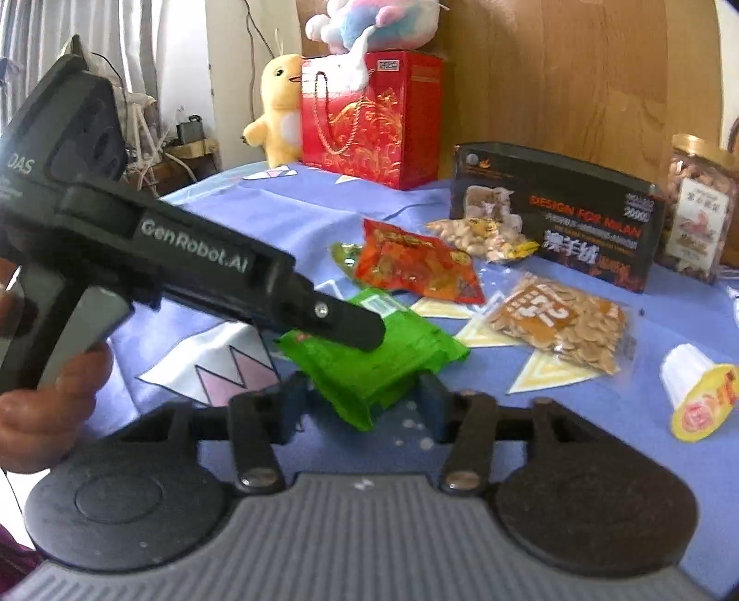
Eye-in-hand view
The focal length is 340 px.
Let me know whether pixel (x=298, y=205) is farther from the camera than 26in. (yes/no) No
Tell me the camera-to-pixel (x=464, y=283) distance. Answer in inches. Around 9in
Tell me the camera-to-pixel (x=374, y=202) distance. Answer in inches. Around 15in
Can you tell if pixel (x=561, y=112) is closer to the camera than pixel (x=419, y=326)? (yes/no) No
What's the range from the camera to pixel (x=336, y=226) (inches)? Around 12in
